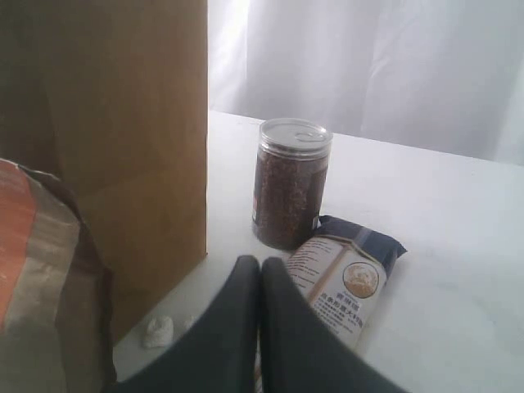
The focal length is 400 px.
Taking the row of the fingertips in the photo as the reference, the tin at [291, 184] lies above it.
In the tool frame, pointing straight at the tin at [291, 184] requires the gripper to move down.
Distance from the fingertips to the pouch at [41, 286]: 13.2 cm.
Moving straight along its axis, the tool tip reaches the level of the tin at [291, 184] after 26.6 cm.
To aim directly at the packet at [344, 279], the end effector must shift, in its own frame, down.
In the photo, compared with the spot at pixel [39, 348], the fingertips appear higher.
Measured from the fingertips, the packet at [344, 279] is 24.8 cm away.
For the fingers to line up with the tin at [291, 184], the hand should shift 3.3 cm right.
